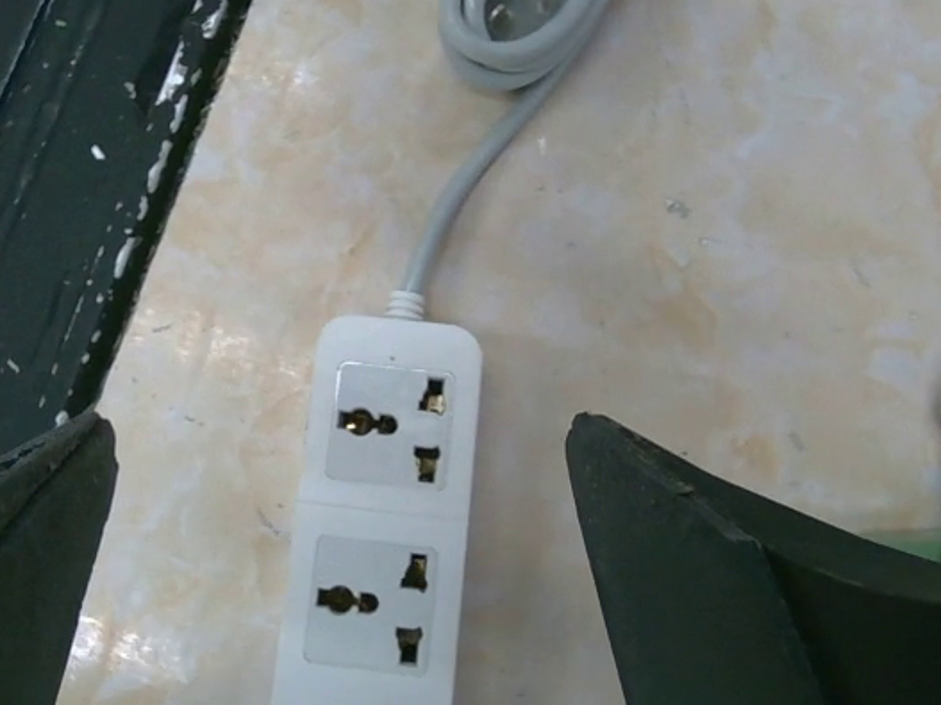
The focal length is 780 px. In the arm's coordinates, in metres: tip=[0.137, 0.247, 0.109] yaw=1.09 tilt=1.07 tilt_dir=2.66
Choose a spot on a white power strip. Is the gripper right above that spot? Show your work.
White power strip: at (391, 520)
Spot straight below the gripper: (348, 452)
Error right in the image: about 0.013 m
Error up in the image: about -0.018 m
Image right, in the arm's axes = (cos(yaw), sin(yaw)) = (cos(1.09), sin(1.09)) = (0.462, 0.887)
Image up, in the arm's axes = (-sin(yaw), cos(yaw)) = (-0.887, 0.462)
Move = error right * image right + error up * image up = 0.013 * (0.462, 0.887) + (-0.018) * (-0.887, 0.462) = (0.022, 0.003) m
New position = tip + move = (0.137, 0.247) + (0.022, 0.003) = (0.159, 0.250) m
Distance to move = sqrt(0.022^2 + 0.003^2) = 0.022 m
Lined up (within 0.02 m)? 0.022 >= 0.02, so no
